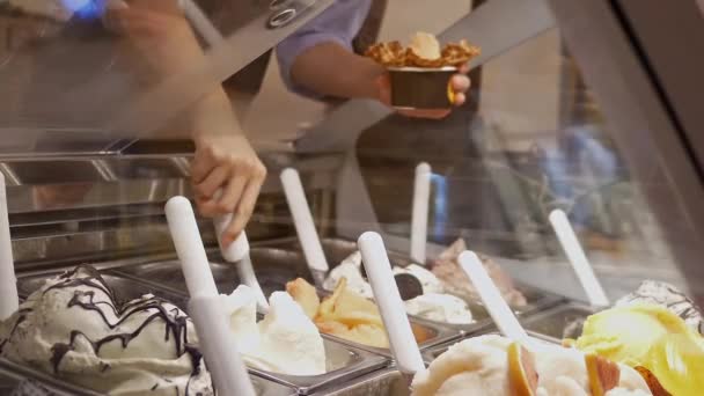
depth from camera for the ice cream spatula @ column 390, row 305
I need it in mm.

1177

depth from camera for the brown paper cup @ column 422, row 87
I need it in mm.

1454

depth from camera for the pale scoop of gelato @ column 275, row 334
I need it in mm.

1225

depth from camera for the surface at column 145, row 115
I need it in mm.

1284

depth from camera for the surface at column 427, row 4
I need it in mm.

1469

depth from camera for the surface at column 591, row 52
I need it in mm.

1193

